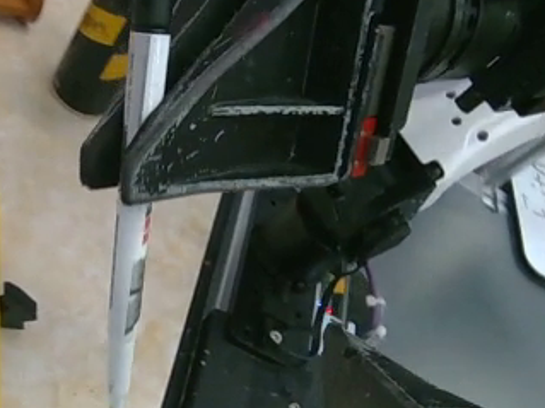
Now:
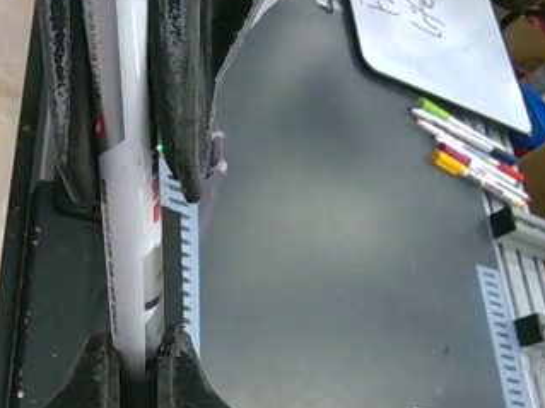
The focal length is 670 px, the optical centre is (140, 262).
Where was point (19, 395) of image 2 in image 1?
out of view
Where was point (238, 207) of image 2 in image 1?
hidden
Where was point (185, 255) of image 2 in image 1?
hidden
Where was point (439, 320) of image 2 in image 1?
out of view
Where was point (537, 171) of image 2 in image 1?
out of view
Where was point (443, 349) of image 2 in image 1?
out of view
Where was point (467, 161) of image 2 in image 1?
out of view
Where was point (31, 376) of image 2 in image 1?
out of view
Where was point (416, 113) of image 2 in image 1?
out of view
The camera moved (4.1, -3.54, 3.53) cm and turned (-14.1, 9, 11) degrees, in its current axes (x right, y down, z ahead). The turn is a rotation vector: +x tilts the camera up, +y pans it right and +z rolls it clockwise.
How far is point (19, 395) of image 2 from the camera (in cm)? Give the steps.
Match in image 1: out of view, so can't triangulate
Depth ≈ 39.7 cm
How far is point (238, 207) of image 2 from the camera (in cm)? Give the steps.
Match in image 1: hidden, so can't triangulate
Depth ≈ 54.8 cm
